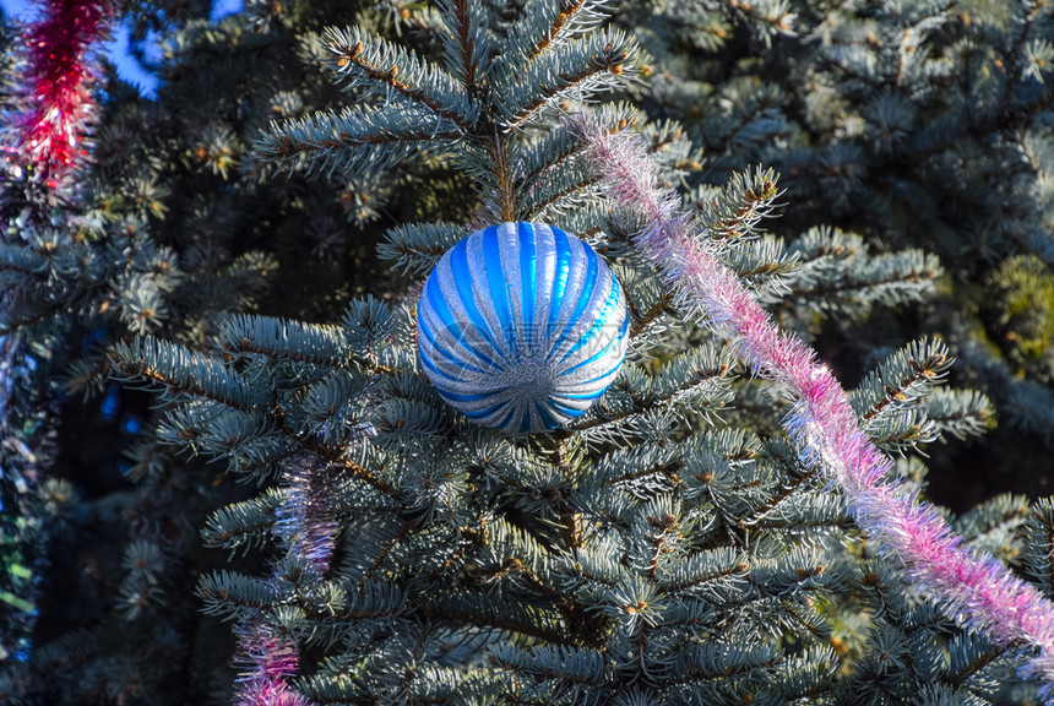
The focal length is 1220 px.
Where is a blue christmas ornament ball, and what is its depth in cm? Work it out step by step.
Pixel: (522, 327)
Edges: (417, 330), (628, 322)
Apparent span = √((628 - 417)² + (330 - 322)²) = 211 px
True span ≈ 13.5 cm
Depth = focal length × true span / apparent span = 1220 × 13.5 / 211 = 78.1 cm
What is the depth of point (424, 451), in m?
0.85
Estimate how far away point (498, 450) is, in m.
0.86
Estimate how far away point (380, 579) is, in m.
0.87
